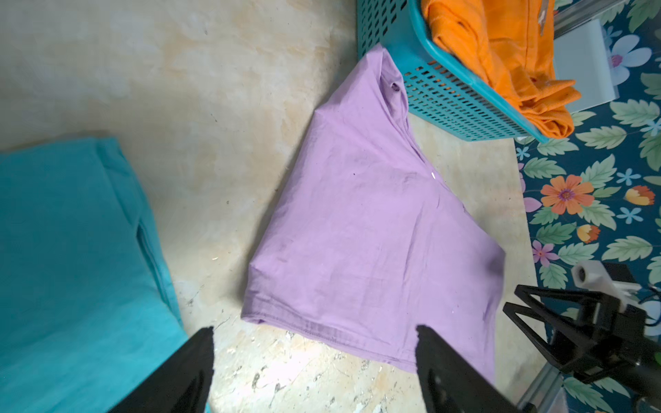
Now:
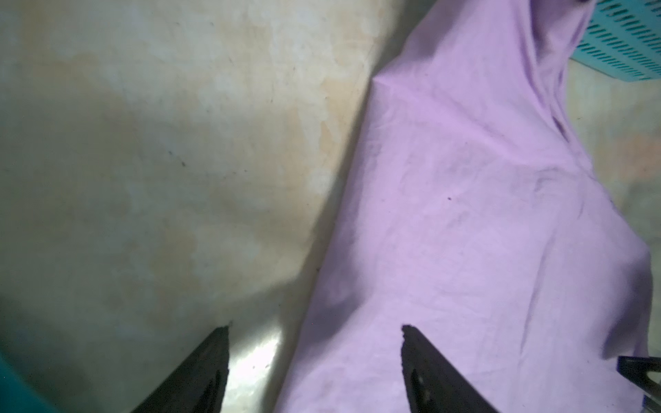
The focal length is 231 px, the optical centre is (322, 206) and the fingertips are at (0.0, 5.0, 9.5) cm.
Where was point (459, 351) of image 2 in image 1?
[360, 260]
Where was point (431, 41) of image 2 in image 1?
[339, 97]
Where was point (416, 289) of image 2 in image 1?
[335, 216]
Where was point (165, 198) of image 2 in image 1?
[206, 132]
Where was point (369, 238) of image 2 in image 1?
[310, 178]
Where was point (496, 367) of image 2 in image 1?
[385, 277]
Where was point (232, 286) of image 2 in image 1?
[230, 183]
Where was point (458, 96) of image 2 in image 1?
[354, 124]
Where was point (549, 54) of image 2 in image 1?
[395, 111]
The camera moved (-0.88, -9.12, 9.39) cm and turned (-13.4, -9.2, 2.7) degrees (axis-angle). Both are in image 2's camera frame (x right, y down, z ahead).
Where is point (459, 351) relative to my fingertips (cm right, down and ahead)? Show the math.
Match in image 1: (360, 260)
Lens distortion: small
With the camera's turn undone = (360, 260) rotated by (13.4, 9.2, -2.7) degrees = (399, 203)
Parallax in y = 203 - 351 = -148 px
Pixels from centre = 203 - 206 = -3 px
Depth = (focal length * move down - pixels from centre * move ahead) / parallax = (231 * (-9.12) - (-3) * 9.39) / (-148) = (-2106.72 - (-28.17)) / (-148) = -2078.55 / (-148) = 14.0 cm
Right of the camera: about 8.3 cm
Down from the camera: about 8.3 cm
From the fingertips = (right, down, depth) - fingertips = (8.3, 8.3, 14.0) - (0.0, 5.0, 9.5) = (8.3, 3.3, 4.5) cm
Between the fingers? no
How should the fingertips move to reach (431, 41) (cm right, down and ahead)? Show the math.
Match in image 1: (339, 97)
Lens distortion: small
With the camera's turn undone = (339, 97) rotated by (13.4, 9.2, -2.7) degrees = (375, 15)
Parallax in x = 375 - 431 = -56 px
Pixels from centre = 375 - 322 = 53 px
Depth = (focal length * move right - pixels from centre * move ahead) / parallax = (231 * (-0.88) - 53 * 9.39) / (-56) = (-203.28 - 497.67) / (-56) = -700.95 / (-56) = 12.5 cm
Right of the camera: about 5.9 cm
Down from the camera: about -8.4 cm
From the fingertips = (right, down, depth) - fingertips = (5.9, -8.4, 12.5) - (0.0, 5.0, 9.5) = (5.9, -13.4, 3.0) cm
Between the fingers? no
